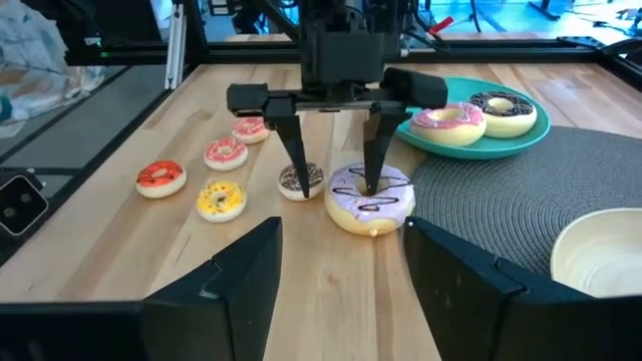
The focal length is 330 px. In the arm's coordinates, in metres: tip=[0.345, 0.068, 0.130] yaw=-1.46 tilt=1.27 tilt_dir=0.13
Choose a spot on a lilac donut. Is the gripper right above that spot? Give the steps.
Lilac donut: pixel (370, 201)
Where the gripper would land: below the image
Error right in the image ≈ 0.024 m
Error up in the image ≈ 0.138 m
Image right, in the arm's axes = (cos(yaw), sin(yaw)) = (cos(-1.46), sin(-1.46)) = (0.111, -0.994)
Image up, in the arm's axes = (-sin(yaw), cos(yaw)) = (0.994, 0.111)
Move = error right × image right + error up × image up = 0.024 × (0.111, -0.994) + 0.138 × (0.994, 0.111) = (0.140, -0.009) m
Target = tip + move = (0.345, 0.068) + (0.140, -0.009) = (0.485, 0.059) m
Length of the move = √(0.140² + (-0.009)²) = 0.140 m
Lined up (within 0.02 m)? 0.140 ≥ 0.02, so no
